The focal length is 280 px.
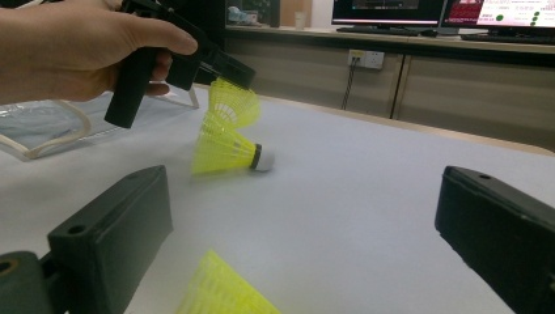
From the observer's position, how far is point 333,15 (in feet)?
5.66

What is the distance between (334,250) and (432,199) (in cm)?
12.2

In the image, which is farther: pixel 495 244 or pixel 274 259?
pixel 274 259

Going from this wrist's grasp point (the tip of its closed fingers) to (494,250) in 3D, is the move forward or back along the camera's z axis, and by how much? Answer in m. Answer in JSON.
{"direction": "back", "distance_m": 0.044}

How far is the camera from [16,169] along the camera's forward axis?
281 millimetres

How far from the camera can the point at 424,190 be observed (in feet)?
0.90

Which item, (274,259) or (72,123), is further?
(72,123)

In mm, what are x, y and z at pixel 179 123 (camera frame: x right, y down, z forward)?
(-140, -49, 411)

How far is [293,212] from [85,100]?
7.87 inches

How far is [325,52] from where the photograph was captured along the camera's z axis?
1.53 meters

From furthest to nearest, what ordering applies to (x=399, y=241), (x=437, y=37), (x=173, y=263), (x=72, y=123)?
(x=437, y=37), (x=72, y=123), (x=399, y=241), (x=173, y=263)

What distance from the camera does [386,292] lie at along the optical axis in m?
0.17

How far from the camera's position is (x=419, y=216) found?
237 millimetres

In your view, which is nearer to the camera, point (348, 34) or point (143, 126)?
point (143, 126)

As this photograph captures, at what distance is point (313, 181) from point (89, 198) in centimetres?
20.1

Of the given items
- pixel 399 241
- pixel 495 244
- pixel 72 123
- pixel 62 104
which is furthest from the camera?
pixel 72 123

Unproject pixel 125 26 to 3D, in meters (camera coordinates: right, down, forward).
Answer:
(-0.113, -0.097, 0.210)

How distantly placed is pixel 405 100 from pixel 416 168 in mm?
1295

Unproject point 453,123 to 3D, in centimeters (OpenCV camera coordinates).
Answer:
(88.2, -16.9, 140.5)

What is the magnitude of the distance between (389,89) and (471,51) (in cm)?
37.6

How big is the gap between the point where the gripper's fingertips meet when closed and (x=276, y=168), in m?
0.19

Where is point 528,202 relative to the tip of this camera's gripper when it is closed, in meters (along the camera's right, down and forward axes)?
(0.050, 0.002, -0.047)

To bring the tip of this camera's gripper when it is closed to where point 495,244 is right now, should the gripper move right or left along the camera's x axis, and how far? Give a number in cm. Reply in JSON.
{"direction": "right", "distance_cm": 4.4}

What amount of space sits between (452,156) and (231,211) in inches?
10.97

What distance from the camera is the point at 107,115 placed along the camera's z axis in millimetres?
261

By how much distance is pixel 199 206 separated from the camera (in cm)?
24.0

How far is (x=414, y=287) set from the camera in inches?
6.83
